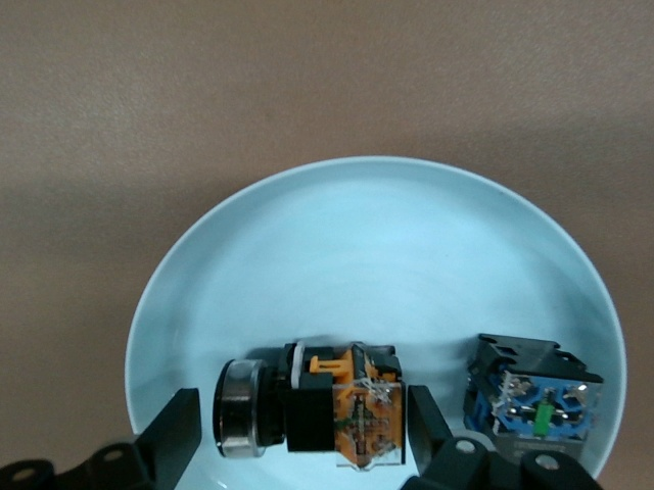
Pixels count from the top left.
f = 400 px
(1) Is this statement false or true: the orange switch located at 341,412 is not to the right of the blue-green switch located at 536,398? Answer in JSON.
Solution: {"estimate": "true"}
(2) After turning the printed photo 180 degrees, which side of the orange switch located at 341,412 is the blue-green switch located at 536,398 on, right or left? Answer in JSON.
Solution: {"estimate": "left"}
